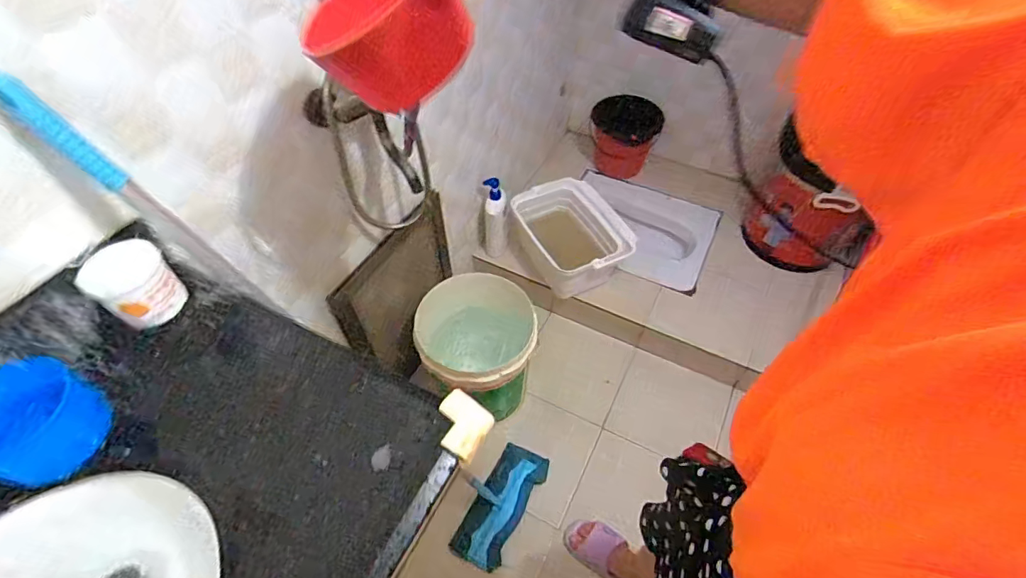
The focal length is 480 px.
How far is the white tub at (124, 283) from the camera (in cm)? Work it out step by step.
Edge pixels: (94, 252), (180, 311)
Real span ≈ 12.4 cm
Span in the image = sqrt((180 - 94)^2 + (311 - 252)^2) = 104 px
Depth = focal length * real span / span in the image = 480 * 12.4 / 104 = 57.2 cm
